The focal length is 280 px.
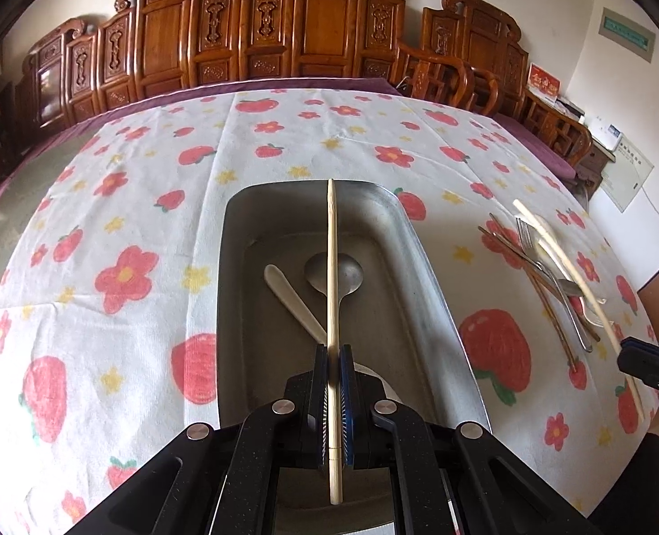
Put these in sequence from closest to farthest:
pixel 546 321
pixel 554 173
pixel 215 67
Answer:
pixel 546 321
pixel 554 173
pixel 215 67

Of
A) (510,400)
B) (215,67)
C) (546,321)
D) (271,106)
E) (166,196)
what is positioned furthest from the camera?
(215,67)

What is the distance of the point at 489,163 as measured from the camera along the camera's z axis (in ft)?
1.295

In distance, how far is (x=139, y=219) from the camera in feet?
0.771

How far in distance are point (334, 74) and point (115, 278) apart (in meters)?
1.197

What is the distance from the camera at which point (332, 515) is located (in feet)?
0.359

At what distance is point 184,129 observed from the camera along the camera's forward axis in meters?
0.367

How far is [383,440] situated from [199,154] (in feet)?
1.208

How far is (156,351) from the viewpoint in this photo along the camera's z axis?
0.523 feet

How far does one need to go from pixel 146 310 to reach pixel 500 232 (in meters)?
0.364

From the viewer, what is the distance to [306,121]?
0.391m

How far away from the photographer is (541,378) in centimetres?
17.1

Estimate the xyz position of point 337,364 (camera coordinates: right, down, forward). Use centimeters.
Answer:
(0.3, 4.1, 11.2)

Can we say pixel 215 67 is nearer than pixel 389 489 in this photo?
No

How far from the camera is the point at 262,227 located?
21.5cm

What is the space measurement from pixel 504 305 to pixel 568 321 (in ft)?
0.328

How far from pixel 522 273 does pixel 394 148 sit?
240 millimetres

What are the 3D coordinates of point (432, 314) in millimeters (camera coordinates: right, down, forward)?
(62, 28, 156)

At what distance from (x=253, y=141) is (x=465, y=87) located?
0.661m

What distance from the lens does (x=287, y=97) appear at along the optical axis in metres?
0.470

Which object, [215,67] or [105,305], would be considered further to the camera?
[215,67]

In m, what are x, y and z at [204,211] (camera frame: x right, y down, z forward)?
(-0.121, -0.055, 0.246)

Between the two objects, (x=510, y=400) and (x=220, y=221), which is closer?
(x=510, y=400)
